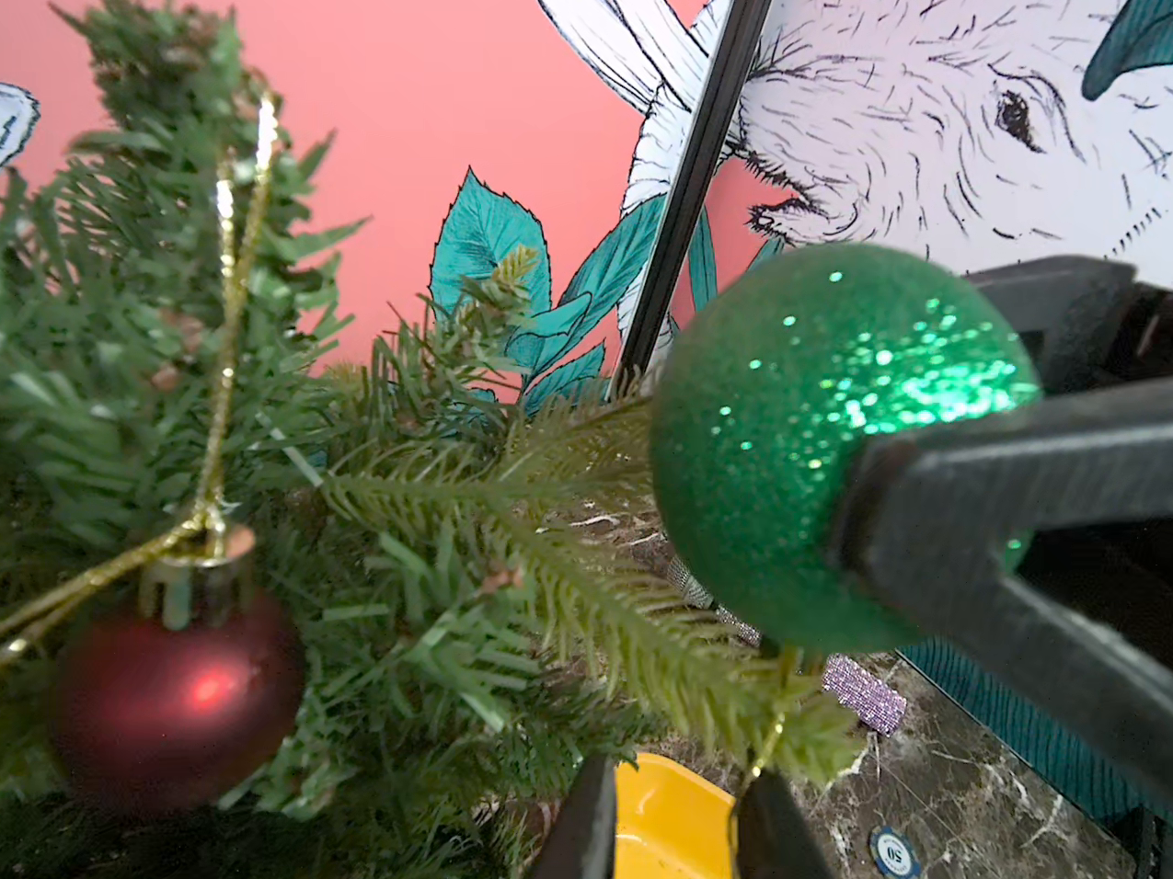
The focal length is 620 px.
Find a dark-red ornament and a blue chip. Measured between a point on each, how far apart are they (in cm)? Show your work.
Dark-red ornament: at (177, 702), depth: about 7.5 cm
Blue chip: at (894, 858), depth: about 46.1 cm
Offset in the image plane: about 35.0 cm
Depth offset = 46.1 - 7.5 = 38.6 cm
Total distance = sqrt(offset in the image plane^2 + depth offset^2) = sqrt(35.0^2 + 38.6^2) = 52.1 cm
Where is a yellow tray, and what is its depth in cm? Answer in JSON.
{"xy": [673, 854], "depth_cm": 39.5}
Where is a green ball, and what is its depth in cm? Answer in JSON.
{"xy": [845, 345], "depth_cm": 6.7}
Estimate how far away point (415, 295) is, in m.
0.601
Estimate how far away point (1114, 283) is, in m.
0.110
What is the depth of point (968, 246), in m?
0.601
